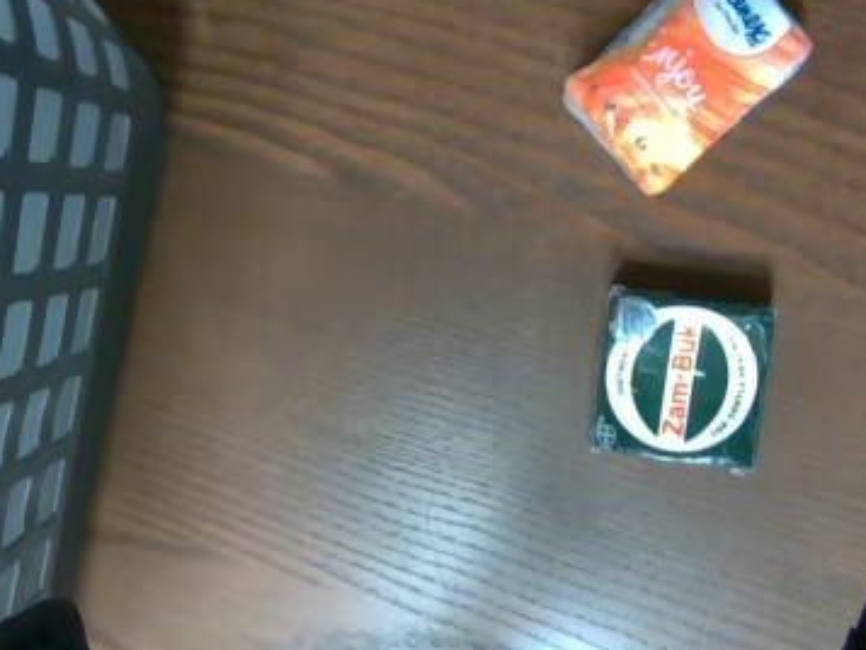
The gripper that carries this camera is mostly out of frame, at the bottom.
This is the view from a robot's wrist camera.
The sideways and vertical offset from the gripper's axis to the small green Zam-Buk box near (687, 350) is 85 mm to the right and 52 mm down.
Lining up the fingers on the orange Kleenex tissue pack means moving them 86 mm to the right and 50 mm up.
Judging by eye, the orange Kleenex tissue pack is 270 mm from the camera.
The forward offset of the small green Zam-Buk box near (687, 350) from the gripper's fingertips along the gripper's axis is 196 mm.
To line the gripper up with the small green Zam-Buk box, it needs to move 85 mm to the right.
